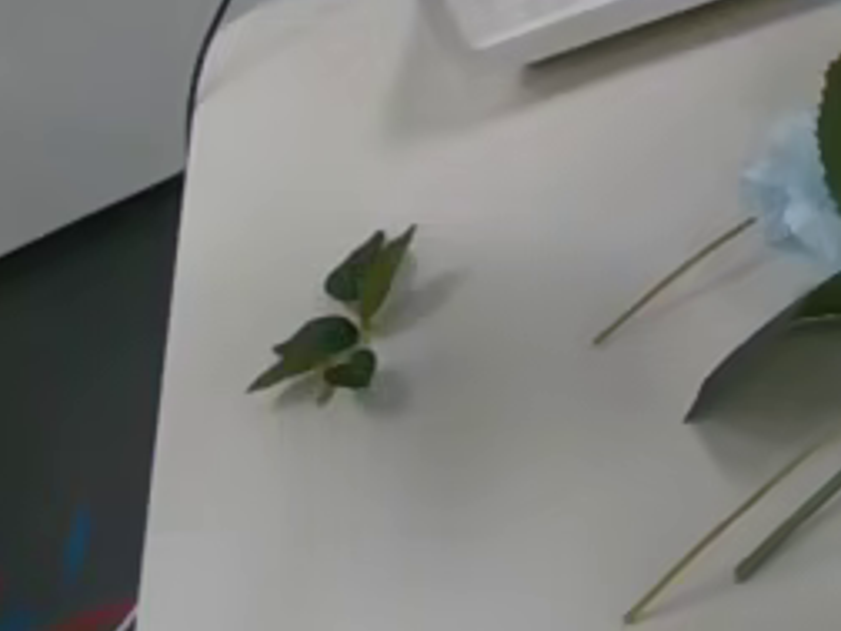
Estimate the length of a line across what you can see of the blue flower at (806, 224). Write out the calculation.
Physical span ≈ 6.1 cm
Edges: (767, 136), (829, 273)
Apparent span = √((829 - 767)² + (273 - 136)²) = 150 px
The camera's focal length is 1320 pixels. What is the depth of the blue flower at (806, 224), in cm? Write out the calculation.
Distance from the camera = focal length · physical span / apparent span = 1320 · 6.1 / 150 = 53.7 cm
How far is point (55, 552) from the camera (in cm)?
201.5
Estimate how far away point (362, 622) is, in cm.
55.2
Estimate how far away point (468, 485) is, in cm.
58.7
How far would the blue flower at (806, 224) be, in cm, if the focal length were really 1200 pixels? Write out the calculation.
Distance from the camera = focal length · physical span / apparent span = 1200 · 6.1 / 150 = 48.8 cm
